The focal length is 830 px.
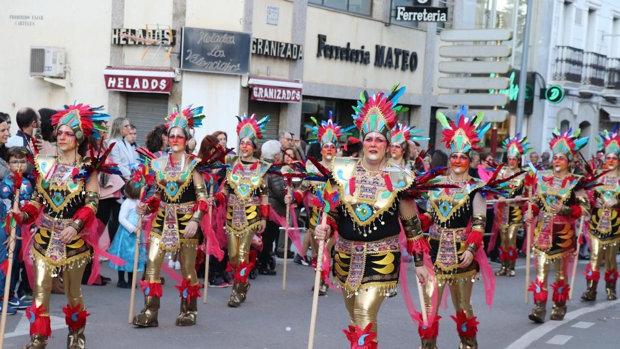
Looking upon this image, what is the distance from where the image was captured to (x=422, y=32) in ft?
80.5

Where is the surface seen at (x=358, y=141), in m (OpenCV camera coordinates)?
(0.73, -0.49, 12.38)

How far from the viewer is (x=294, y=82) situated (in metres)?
19.7

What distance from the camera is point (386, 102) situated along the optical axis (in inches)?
259

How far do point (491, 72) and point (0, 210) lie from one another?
10.7m

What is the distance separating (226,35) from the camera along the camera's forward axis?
18.1 m

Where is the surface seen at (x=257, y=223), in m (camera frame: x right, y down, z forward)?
(-0.66, 0.60, 10.33)

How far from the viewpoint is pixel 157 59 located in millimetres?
18156

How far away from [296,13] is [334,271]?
13.8m

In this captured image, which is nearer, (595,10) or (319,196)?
(319,196)

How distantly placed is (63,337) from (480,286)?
281 inches

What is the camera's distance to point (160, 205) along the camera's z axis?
342 inches

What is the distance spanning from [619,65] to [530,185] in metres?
26.3

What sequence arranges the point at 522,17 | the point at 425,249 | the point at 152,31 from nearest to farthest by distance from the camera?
the point at 425,249 < the point at 152,31 < the point at 522,17

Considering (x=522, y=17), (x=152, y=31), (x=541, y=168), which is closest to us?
(x=541, y=168)

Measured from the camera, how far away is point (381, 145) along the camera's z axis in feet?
21.3

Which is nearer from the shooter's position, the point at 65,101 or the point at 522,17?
the point at 65,101

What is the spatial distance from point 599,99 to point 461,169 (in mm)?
28222

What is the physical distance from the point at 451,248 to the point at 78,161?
352 cm

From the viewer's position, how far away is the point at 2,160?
29.0 ft

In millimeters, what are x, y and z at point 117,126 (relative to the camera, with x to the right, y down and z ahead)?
(-2781, -685, 12016)

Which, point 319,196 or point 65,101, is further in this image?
point 65,101

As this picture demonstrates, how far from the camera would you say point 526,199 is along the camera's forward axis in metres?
12.1
